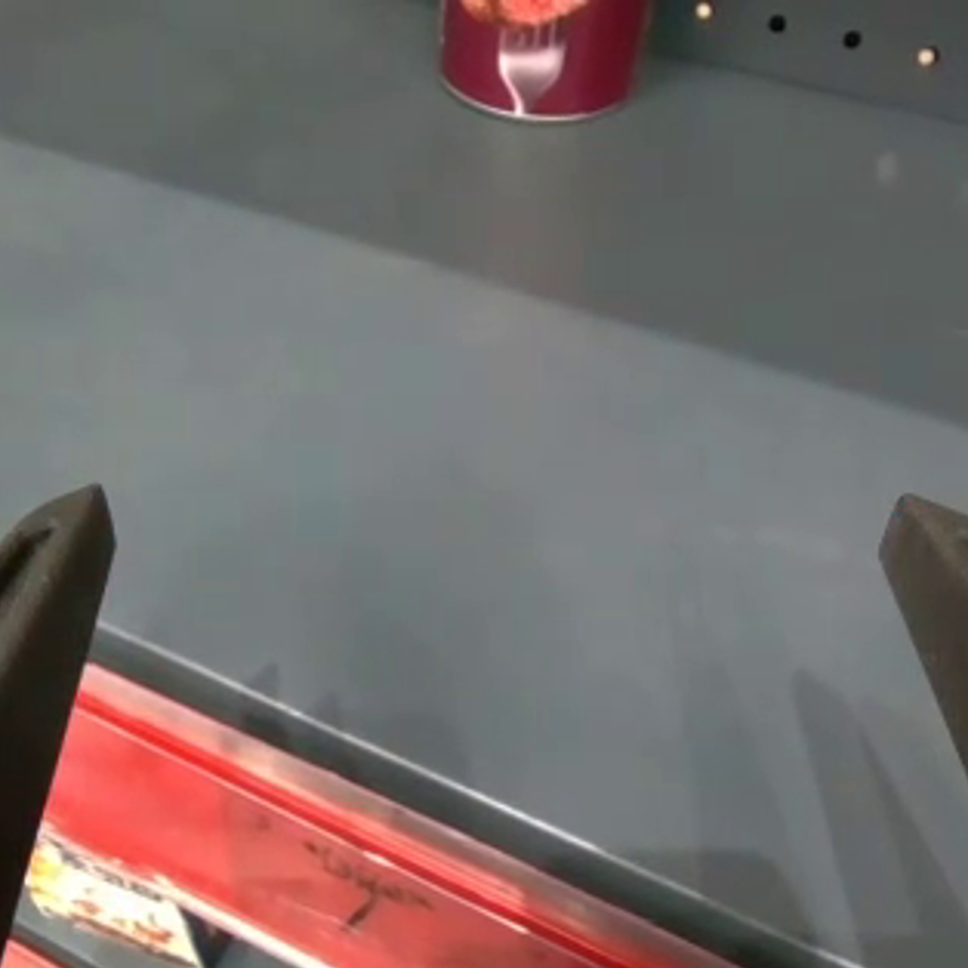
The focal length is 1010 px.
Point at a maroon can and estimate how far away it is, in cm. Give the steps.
Location: (537, 60)
Opposite edges: (442, 60), (636, 60)
Span in the image = 636 − 442 = 194 px
Actual span ≈ 6.3 cm
Distance from the camera = focal length × actual span ÷ span in the image = 1010 × 6.3 ÷ 194 = 32.8 cm
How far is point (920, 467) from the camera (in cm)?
22.7
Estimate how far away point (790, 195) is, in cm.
29.0
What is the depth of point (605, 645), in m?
0.20
